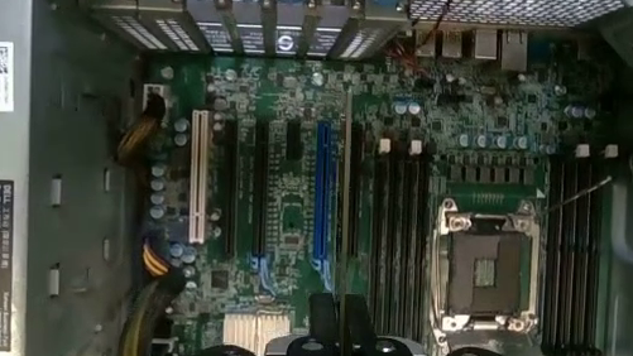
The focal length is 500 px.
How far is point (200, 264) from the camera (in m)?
0.335
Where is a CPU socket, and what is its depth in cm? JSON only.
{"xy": [487, 253], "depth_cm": 34.3}
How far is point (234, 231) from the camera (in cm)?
32.9
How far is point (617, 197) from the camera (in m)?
0.346
